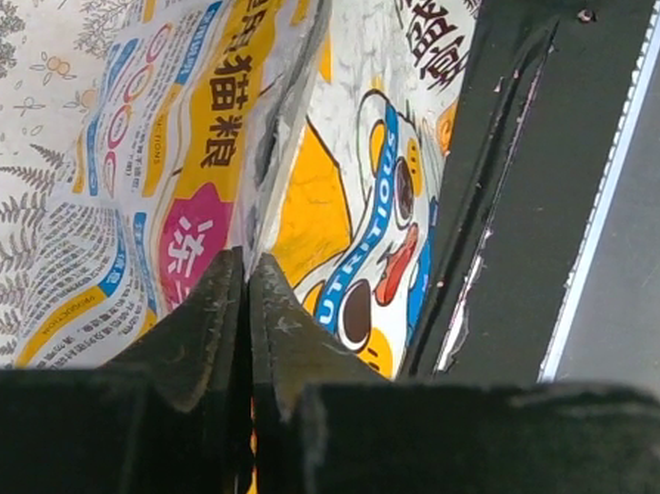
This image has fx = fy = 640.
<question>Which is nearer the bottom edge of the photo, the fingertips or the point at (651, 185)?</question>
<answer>the fingertips</answer>
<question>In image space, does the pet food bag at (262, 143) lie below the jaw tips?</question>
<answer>no</answer>
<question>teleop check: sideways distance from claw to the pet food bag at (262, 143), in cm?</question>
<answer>right 0.4 cm</answer>
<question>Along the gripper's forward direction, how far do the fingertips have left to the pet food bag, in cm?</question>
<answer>approximately 3.1 cm</answer>
